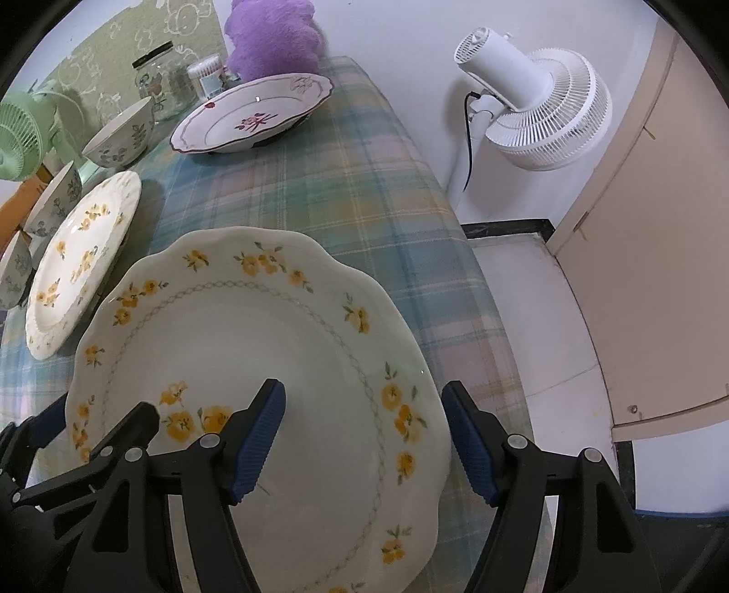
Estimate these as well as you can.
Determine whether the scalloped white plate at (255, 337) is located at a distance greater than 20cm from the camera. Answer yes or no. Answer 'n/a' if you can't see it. no
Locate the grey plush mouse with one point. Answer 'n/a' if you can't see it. n/a
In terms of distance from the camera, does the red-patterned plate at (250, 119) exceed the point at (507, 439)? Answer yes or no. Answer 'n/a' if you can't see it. yes
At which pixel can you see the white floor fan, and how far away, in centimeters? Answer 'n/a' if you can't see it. (538, 109), 29.7cm
